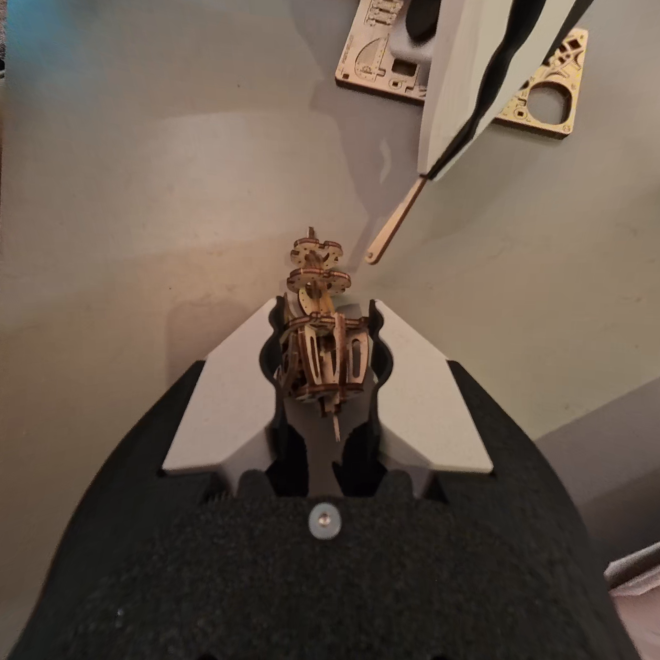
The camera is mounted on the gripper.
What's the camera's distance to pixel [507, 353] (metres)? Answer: 0.168 metres
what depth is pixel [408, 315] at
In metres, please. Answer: 0.172 metres
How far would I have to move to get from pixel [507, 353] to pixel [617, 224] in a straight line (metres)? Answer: 0.117 metres
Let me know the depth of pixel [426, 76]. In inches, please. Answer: 7.7 inches
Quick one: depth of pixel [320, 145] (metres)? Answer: 0.191 metres
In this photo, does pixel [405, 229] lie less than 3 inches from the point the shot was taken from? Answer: no
